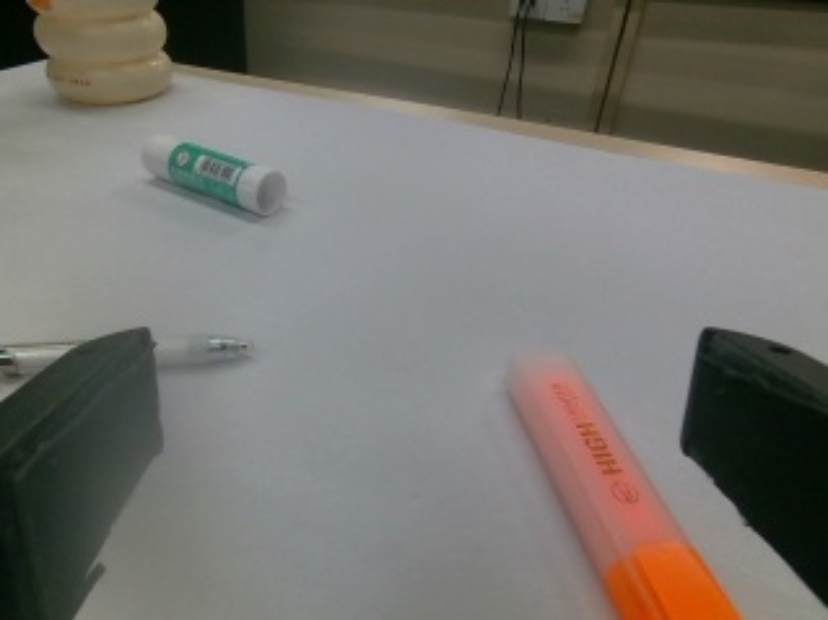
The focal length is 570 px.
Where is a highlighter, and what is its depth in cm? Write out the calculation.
Position in the image: (611, 478)
Endpoints: (574, 528), (647, 480)
Size in pixels = √((647 - 574)² + (528 - 480)²) = 87 px
True size ≈ 2.4 cm
Depth = focal length · true size / size in pixels = 570 · 2.4 / 87 = 15.7 cm
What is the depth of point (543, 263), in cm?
27.5
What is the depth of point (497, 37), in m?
1.406
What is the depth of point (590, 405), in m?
0.177
